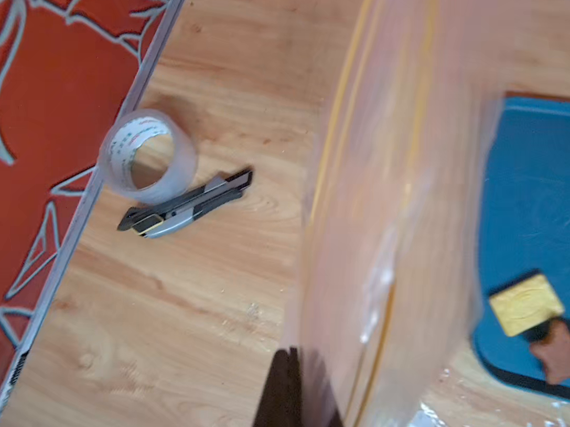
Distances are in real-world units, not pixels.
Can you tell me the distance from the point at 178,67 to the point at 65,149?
16.2 cm

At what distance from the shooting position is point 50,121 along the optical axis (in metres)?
0.394

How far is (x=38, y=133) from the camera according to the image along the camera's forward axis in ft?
1.266

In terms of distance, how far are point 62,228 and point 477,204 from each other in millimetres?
486

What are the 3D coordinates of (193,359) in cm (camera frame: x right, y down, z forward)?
(-9.1, 13.5, 38.1)

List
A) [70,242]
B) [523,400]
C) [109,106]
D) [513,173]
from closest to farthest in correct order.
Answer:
[523,400]
[513,173]
[70,242]
[109,106]

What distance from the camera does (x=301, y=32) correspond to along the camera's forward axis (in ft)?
1.403

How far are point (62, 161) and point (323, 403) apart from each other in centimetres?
45.2

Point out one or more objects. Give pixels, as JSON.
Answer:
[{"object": "clear resealable bag", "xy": [391, 139]}]

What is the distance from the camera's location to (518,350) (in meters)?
0.330

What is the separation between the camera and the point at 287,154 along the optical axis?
402 mm

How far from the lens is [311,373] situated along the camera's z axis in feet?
0.290

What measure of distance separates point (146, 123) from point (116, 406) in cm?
27.6

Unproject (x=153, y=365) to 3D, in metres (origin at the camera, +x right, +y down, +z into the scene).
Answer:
(-0.132, 0.142, 0.386)

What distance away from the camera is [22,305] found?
1.447 feet

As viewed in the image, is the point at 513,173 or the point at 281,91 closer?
the point at 513,173

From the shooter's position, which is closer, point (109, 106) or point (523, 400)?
point (523, 400)

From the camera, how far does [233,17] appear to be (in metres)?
0.447
